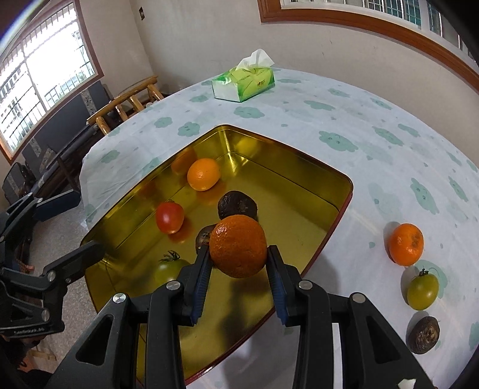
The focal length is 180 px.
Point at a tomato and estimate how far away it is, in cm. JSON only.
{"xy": [170, 214], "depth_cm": 17.6}
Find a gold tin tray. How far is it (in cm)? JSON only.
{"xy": [301, 197], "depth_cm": 18.9}
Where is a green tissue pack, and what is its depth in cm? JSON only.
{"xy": [251, 77], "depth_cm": 34.4}
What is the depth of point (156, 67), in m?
1.773
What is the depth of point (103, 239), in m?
0.167
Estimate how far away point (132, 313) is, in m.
0.061
